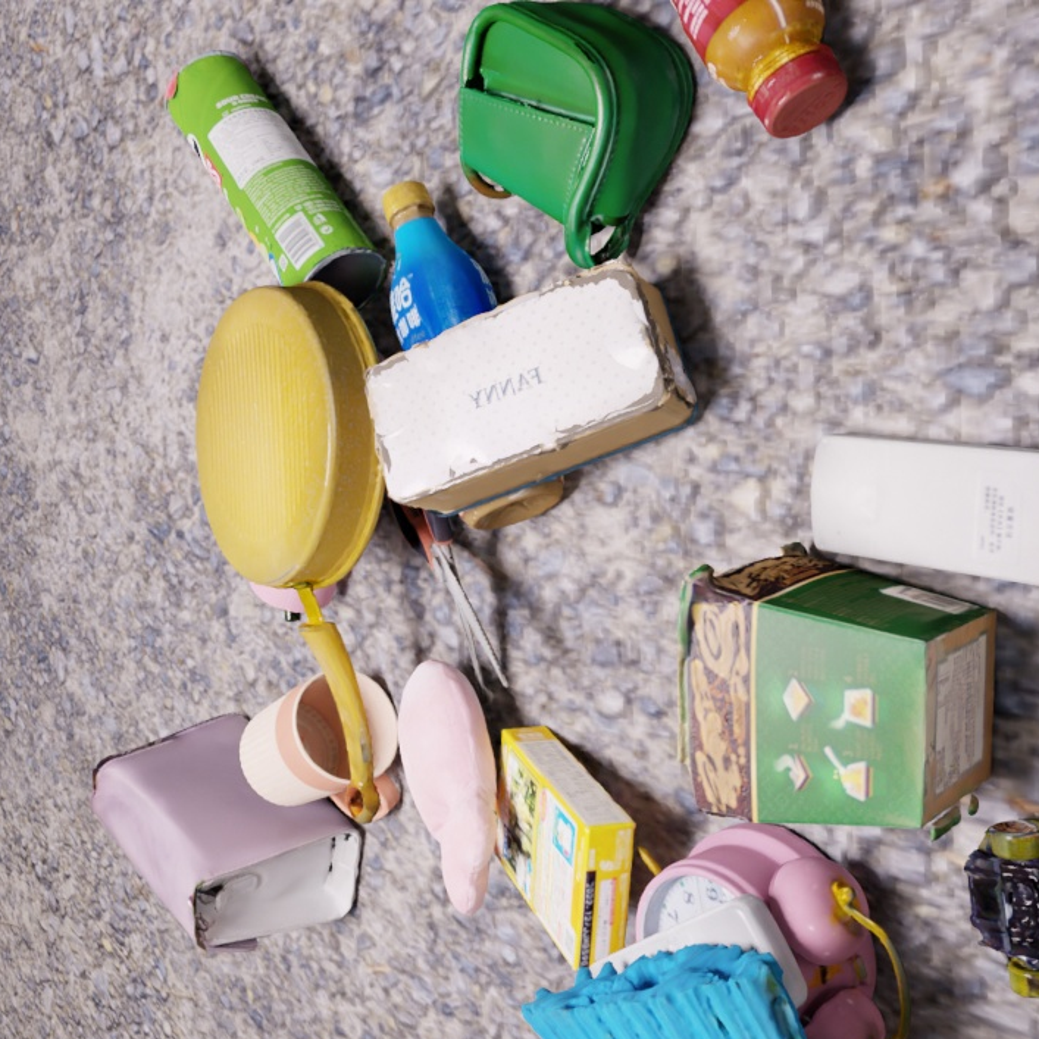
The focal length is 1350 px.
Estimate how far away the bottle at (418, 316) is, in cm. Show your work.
Edge pixels: (398, 182), (518, 521)
Real size parallel to the image plane: about 21.7 cm
Apparent size = sqrt((518 - 398)^2 + (521 - 182)^2) = 360 px
Depth = focal length * real size / apparent size = 1350 * 21.7 / 360 = 81.4 cm
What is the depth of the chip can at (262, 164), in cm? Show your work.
Edge pixels: (187, 64), (359, 304)
Real size parallel to the image plane: about 20.9 cm
Apparent size = sqrt((359 - 187)^2 + (304 - 64)^2) = 295 px
Depth = focal length * real size / apparent size = 1350 * 20.9 / 295 = 95.6 cm
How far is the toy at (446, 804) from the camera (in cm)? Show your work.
Edge pixels: (425, 661), (480, 908)
Real size parallel to the image plane: about 16.1 cm
Apparent size = sqrt((480 - 425)^2 + (908 - 661)^2) = 253 px
Depth = focal length * real size / apparent size = 1350 * 16.1 / 253 = 85.9 cm
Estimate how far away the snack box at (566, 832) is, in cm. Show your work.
Edge pixels: (499, 745), (626, 931)
Real size parallel to the image plane: about 13.0 cm
Apparent size = sqrt((626 - 499)^2 + (931 - 745)^2) = 225 px
Depth = focal length * real size / apparent size = 1350 * 13.0 / 225 = 78.0 cm
